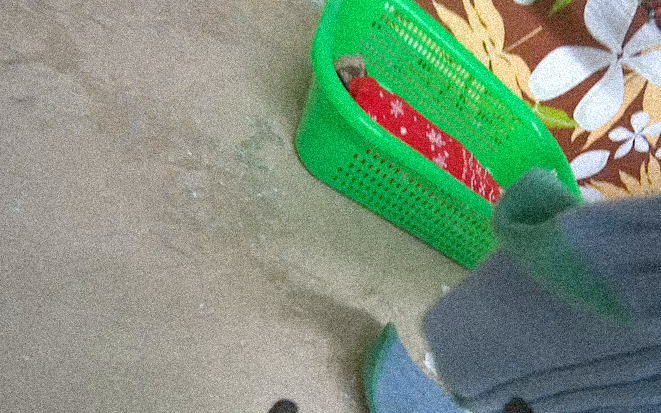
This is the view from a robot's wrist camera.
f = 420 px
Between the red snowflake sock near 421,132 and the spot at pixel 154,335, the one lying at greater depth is the red snowflake sock near 421,132.
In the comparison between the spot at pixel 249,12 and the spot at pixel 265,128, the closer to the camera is the spot at pixel 265,128.
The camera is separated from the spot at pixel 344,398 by 28.6 cm.
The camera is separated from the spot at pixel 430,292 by 38.7 cm.
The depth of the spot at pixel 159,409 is 23.2 cm.
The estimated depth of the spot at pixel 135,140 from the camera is 30.1 cm.
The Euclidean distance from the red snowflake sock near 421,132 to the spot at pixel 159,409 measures 30.2 cm.
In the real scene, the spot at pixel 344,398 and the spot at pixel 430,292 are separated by 13.8 cm, point to point.
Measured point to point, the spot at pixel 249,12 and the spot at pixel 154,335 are 32.1 cm apart.
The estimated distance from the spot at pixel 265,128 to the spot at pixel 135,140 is 10.4 cm.
